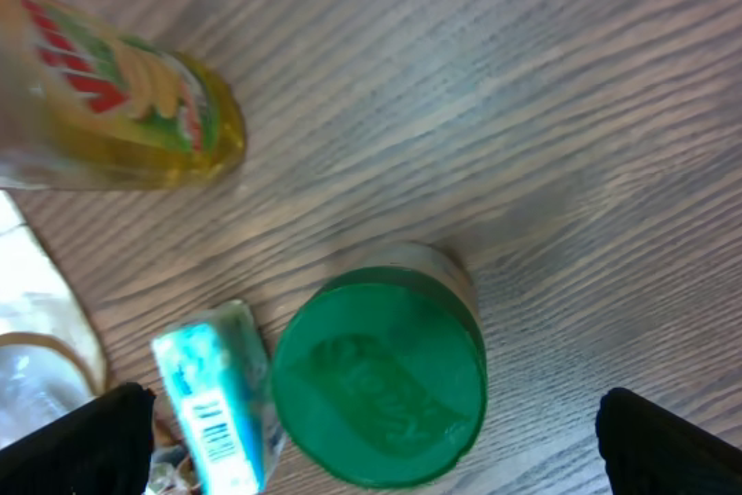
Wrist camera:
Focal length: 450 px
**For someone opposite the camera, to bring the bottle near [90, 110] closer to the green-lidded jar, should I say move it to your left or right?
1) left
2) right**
1

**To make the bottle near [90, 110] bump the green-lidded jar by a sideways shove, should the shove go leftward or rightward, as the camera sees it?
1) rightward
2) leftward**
1

